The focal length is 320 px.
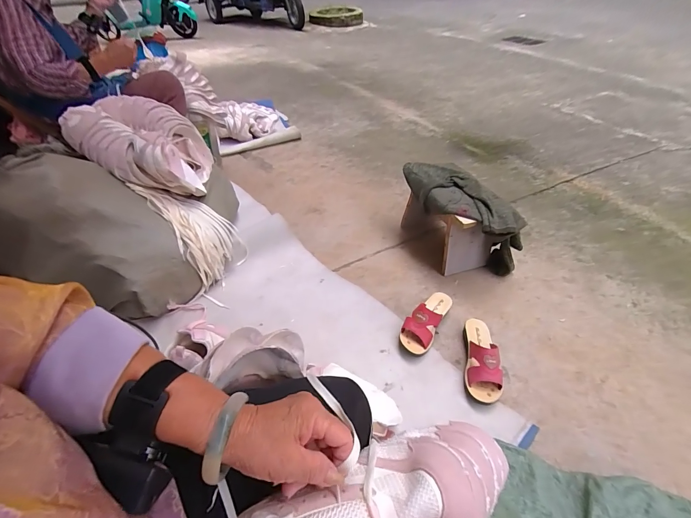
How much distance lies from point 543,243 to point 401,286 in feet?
1.937

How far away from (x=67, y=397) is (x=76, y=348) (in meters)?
0.034

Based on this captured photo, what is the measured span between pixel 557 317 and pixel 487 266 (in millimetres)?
249

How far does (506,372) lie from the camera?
0.819m

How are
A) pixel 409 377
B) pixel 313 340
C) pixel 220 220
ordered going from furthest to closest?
pixel 220 220
pixel 313 340
pixel 409 377

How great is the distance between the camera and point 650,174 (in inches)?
60.68

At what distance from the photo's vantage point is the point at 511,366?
2.745 feet

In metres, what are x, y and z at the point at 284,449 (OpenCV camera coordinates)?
(-0.046, 0.144, 0.245)

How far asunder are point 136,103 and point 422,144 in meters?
1.313

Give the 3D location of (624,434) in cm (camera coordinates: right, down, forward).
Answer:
(61.4, 38.6, 71.2)

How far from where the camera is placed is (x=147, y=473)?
0.240 m

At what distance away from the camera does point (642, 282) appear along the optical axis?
1043 millimetres

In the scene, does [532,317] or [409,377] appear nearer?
[409,377]

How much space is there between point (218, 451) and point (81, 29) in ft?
5.468

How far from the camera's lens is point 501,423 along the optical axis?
2.362 ft

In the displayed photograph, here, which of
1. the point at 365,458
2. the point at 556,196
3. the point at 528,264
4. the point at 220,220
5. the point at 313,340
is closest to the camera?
the point at 365,458

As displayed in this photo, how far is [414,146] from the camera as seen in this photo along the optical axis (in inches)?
69.69

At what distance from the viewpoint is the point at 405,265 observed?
1.088m

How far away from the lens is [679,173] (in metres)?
1.529

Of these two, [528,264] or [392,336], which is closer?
[392,336]

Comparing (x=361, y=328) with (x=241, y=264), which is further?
(x=241, y=264)

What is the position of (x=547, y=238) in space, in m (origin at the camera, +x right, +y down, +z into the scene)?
(0.755, -0.075, 1.209)

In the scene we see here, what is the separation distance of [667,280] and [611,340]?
15.63 inches
